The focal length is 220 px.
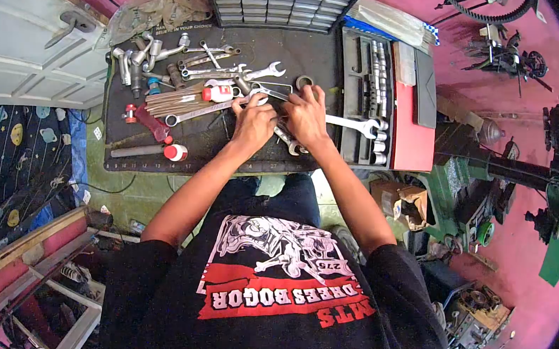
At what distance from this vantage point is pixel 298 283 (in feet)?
0.725

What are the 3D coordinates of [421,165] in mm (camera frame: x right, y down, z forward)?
(442, -28, 571)

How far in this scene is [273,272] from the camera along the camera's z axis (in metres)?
0.229

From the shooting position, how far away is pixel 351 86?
0.513 meters

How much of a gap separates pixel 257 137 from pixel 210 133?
13.9cm

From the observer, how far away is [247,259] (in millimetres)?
235

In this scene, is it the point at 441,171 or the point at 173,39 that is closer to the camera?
the point at 173,39

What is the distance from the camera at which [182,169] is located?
1.658 ft

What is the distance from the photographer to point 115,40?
0.389 metres

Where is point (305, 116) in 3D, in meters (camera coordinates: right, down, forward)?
(0.053, -0.116, 0.428)

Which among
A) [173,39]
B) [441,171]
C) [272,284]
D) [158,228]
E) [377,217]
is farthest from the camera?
[441,171]

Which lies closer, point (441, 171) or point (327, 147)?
point (327, 147)

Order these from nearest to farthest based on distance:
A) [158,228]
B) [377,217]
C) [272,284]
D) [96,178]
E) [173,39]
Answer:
[272,284], [158,228], [377,217], [173,39], [96,178]

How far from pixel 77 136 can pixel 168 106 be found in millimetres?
1293

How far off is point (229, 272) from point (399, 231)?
65.09 inches

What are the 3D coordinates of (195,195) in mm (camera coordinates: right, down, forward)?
(-149, 37, 365)

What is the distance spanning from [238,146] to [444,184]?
3.562 feet

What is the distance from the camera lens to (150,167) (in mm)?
488

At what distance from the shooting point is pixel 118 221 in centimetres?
119.3

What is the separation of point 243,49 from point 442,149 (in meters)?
1.093

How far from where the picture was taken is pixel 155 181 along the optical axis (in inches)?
47.43

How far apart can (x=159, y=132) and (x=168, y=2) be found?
14.55 inches

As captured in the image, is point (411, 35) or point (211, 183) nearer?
point (211, 183)
